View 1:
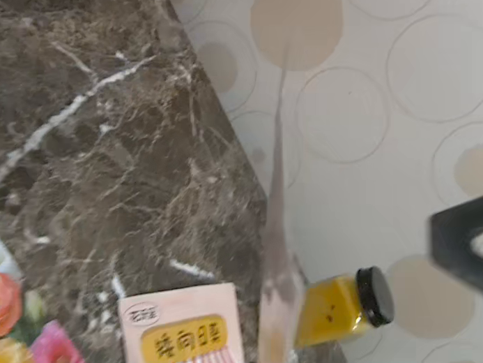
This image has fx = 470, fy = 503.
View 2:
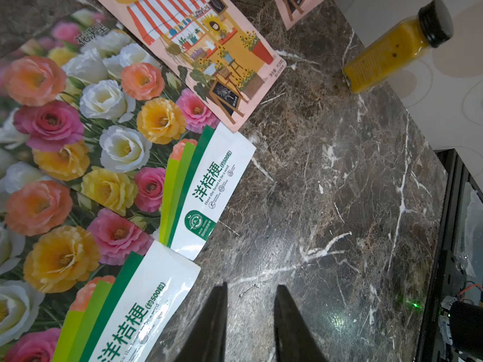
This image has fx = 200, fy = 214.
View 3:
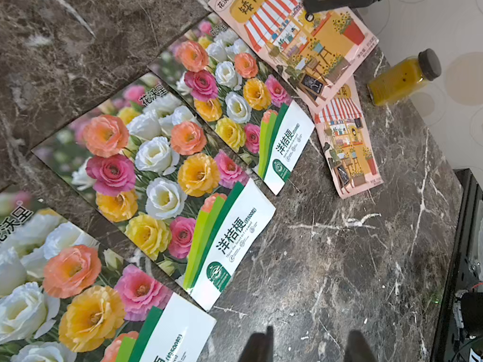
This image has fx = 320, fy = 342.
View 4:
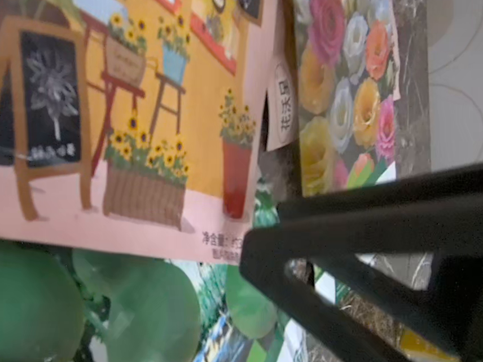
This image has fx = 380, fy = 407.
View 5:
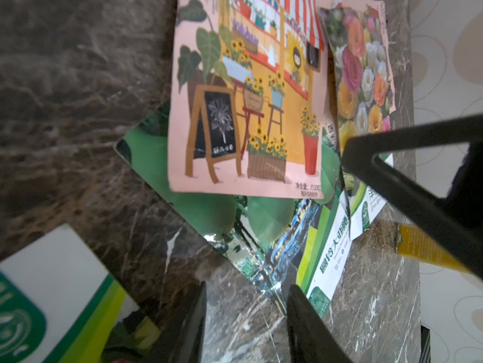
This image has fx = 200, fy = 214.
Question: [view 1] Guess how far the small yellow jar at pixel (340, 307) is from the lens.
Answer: 38.1 cm

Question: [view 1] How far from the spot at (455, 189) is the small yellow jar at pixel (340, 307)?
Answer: 21.4 cm

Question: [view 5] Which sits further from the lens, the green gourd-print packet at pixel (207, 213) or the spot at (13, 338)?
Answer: the green gourd-print packet at pixel (207, 213)

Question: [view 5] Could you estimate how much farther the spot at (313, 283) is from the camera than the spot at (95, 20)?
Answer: 8.7 cm

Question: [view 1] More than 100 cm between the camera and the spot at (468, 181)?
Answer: no

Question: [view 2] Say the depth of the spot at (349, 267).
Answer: 24.1 cm

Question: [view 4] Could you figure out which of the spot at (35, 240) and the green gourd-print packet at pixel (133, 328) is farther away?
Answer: the green gourd-print packet at pixel (133, 328)

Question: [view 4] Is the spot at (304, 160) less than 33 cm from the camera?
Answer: yes

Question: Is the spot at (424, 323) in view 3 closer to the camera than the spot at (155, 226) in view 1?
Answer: no

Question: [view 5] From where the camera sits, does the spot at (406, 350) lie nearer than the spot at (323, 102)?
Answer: no

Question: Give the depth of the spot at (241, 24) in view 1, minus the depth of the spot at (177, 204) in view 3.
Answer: 23.1 cm

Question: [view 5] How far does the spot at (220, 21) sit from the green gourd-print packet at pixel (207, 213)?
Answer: 8.2 cm

